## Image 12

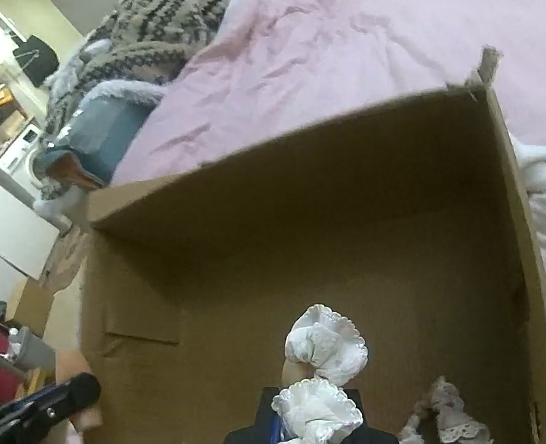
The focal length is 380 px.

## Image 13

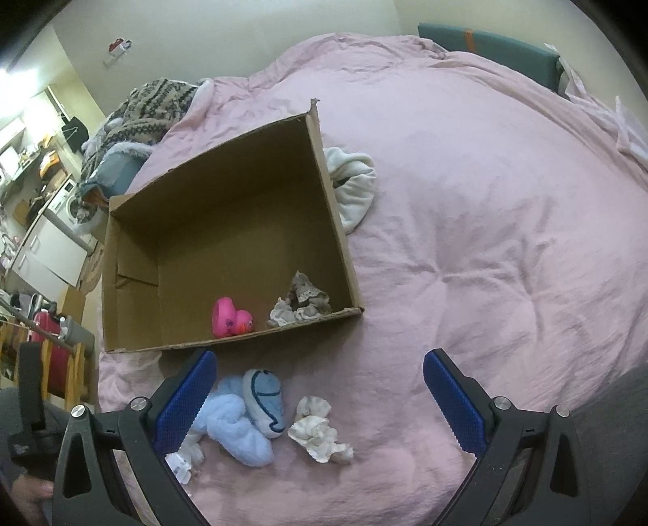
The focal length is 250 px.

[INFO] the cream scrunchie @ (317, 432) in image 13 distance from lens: 0.156 metres
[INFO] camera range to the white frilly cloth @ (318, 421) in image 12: 0.085 metres
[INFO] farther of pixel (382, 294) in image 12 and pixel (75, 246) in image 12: Pixel (75, 246) in image 12
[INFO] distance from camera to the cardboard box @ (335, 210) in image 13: 0.181 metres
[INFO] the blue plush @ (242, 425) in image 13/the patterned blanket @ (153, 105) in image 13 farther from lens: The patterned blanket
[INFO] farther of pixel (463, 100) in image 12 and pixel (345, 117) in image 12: Pixel (345, 117) in image 12
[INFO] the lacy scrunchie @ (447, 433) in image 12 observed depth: 0.154 metres
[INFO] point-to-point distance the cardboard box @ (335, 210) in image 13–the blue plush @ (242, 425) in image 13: 0.176 metres
